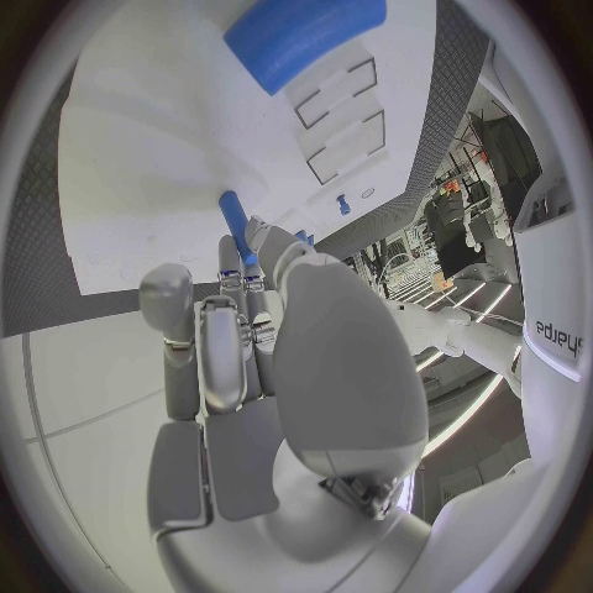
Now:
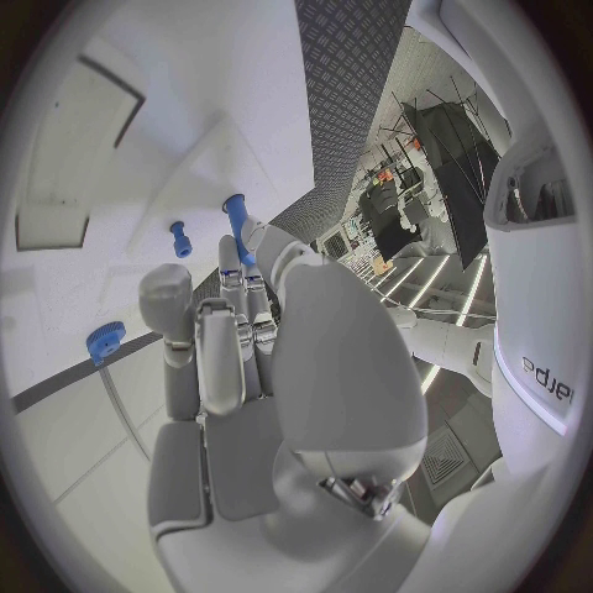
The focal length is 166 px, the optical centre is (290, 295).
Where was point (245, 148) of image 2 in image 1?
[385, 164]
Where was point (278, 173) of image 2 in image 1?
[391, 179]
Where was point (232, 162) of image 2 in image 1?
[377, 169]
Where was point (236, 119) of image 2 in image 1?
[388, 151]
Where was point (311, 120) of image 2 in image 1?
[414, 153]
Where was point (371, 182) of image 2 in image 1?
[437, 191]
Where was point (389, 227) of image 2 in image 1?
[453, 243]
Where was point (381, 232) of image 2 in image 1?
[444, 247]
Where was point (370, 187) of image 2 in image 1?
[436, 196]
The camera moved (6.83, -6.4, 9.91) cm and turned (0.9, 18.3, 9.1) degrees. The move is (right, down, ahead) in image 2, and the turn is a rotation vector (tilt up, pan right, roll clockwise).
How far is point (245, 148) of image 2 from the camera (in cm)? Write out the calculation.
In image 1: (385, 164)
Lens distortion: too large to triangulate
Estimated depth ≈ 9.0 cm
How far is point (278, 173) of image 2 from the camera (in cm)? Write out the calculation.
In image 1: (391, 179)
Lens distortion: too large to triangulate
Estimated depth ≈ 13.6 cm
